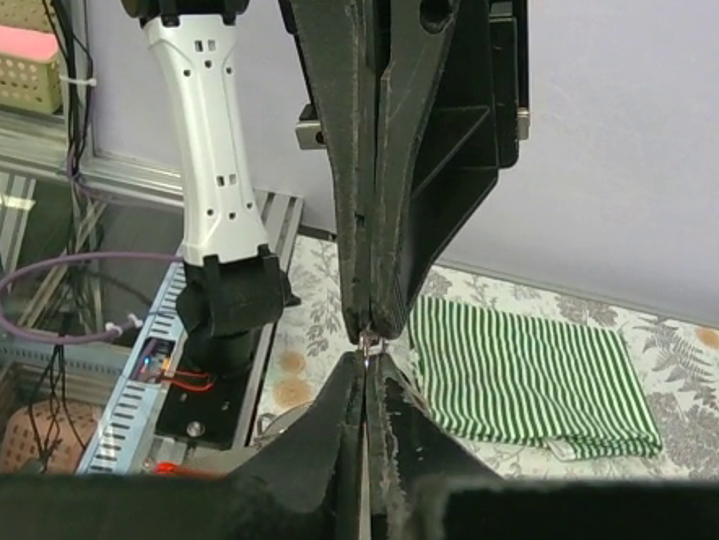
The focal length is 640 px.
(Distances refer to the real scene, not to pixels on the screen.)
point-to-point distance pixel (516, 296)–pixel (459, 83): 67.6 centimetres
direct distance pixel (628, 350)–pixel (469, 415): 27.8 centimetres
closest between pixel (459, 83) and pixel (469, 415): Pixel (459, 83)
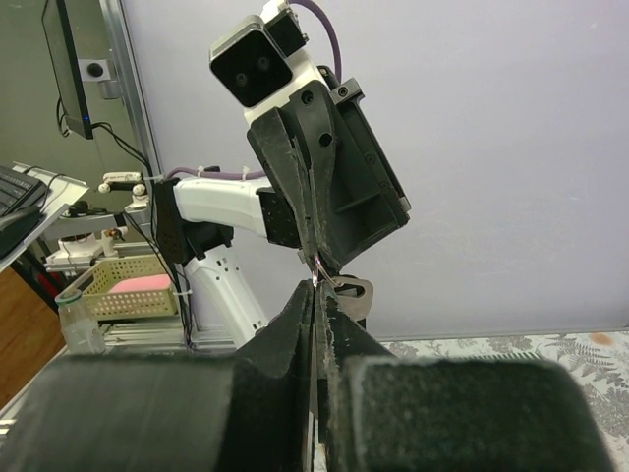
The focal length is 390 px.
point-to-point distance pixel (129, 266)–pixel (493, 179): 104.0 centimetres
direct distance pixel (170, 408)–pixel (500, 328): 96.3 centimetres
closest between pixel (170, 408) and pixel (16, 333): Pixel (170, 408)
